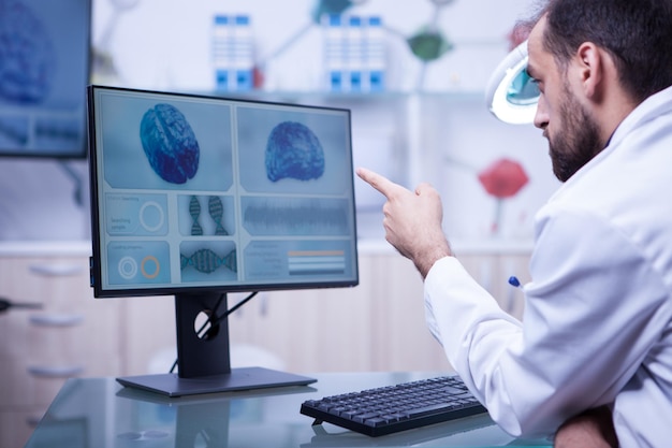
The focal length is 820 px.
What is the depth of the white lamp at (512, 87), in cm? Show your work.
Edge pixels: (524, 41), (524, 124)
Actual size ~ 14.6 cm
Size in the image = 124 - 41 = 83 px
Distance from the camera = focal length * actual size / size in the image = 820 * 14.6 / 83 = 144.2 cm
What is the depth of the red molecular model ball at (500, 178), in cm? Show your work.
Edge pixels: (485, 191), (523, 166)
Actual size ~ 19.5 cm
Size in the image = sqrt((523 - 485)**2 + (191 - 166)**2) = 45 px
Distance from the camera = focal length * actual size / size in the image = 820 * 19.5 / 45 = 355.3 cm
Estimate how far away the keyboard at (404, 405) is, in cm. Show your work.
Edge pixels: (312, 424), (474, 396)
Actual size ~ 21.9 cm
Size in the image = sqrt((474 - 312)**2 + (424 - 396)**2) = 164 px
Distance from the camera = focal length * actual size / size in the image = 820 * 21.9 / 164 = 109.5 cm
